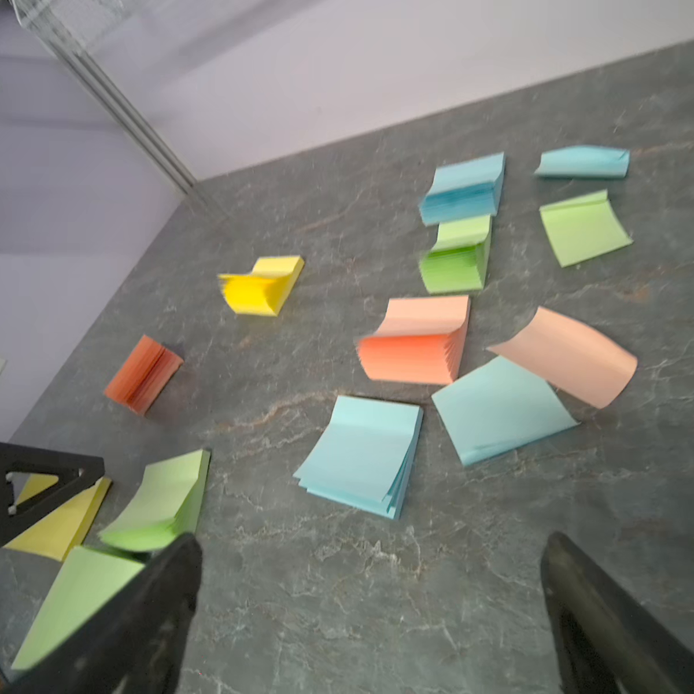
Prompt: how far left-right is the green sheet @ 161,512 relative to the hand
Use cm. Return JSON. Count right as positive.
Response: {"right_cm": -18.5}

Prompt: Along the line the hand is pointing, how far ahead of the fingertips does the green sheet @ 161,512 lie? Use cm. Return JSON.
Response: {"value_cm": 18.0}

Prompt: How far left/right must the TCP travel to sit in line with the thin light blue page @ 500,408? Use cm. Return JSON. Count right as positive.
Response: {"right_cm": 9.3}

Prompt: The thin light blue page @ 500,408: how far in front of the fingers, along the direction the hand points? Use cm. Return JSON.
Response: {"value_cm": 16.4}

